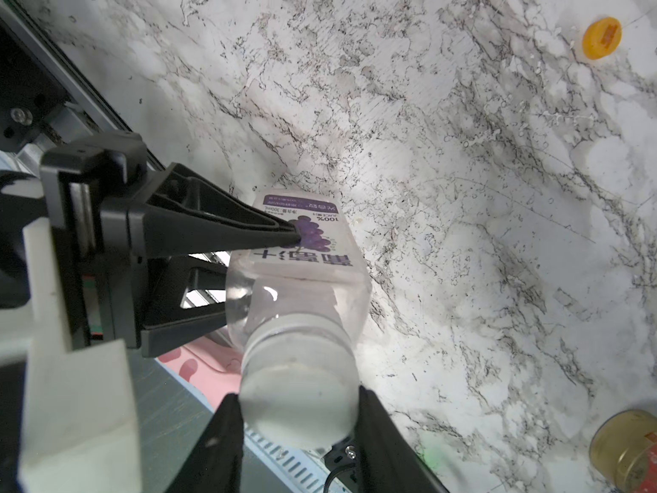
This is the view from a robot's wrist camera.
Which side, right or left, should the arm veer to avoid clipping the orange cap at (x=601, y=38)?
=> Left.
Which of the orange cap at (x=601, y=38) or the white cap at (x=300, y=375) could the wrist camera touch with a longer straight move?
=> The orange cap.
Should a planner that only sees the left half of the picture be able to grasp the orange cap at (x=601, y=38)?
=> No.
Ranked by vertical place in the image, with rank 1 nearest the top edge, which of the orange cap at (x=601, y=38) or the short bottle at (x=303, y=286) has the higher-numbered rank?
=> The short bottle.
